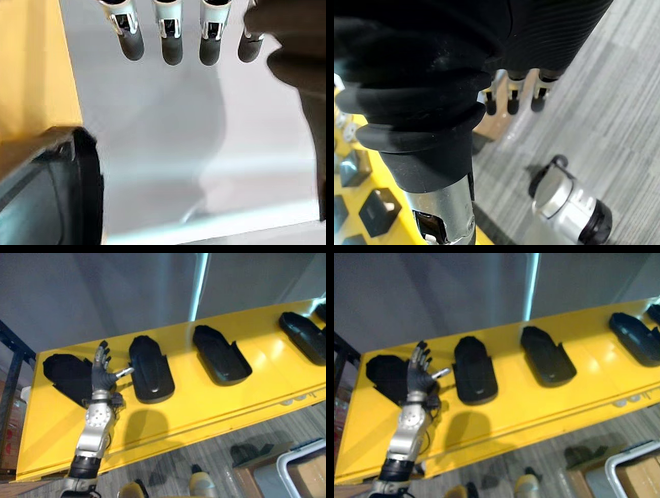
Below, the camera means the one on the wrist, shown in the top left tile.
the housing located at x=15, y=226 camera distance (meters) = 0.186
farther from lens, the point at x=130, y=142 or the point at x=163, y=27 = point at x=130, y=142
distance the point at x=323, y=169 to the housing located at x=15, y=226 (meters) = 0.193
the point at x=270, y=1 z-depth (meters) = 0.056
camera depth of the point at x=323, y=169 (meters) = 0.060
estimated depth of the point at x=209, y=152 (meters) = 0.772
